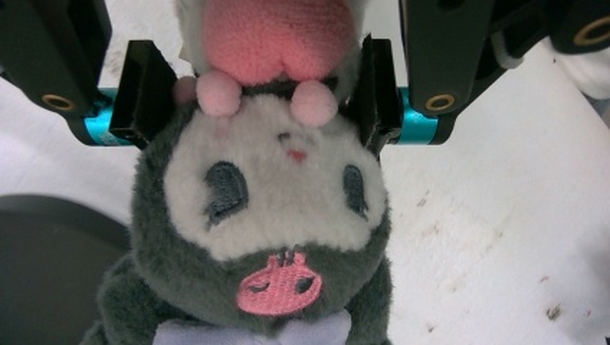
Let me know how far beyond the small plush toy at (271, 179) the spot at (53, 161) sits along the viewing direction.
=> 145 millimetres
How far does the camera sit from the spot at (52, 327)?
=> 236 millimetres
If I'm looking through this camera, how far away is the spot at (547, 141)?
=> 282 millimetres
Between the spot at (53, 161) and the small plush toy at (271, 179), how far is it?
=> 216 millimetres
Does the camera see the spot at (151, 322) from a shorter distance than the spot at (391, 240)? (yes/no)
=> Yes
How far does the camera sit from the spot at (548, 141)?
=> 282 millimetres
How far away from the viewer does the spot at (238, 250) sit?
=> 57 millimetres
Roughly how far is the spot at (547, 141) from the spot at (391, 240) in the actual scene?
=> 170 millimetres
